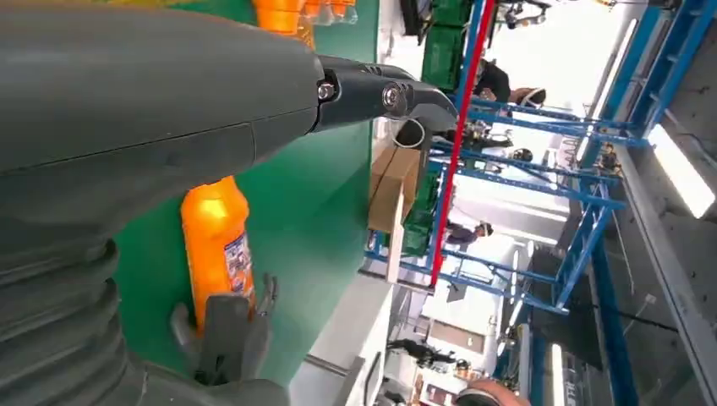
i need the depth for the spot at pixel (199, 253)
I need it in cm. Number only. 41.8
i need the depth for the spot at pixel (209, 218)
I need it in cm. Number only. 40.3
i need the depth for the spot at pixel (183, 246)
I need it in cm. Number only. 45.2
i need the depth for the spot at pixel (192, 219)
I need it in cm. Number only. 40.1
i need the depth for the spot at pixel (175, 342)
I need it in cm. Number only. 46.4
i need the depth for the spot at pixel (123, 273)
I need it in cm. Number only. 38.0
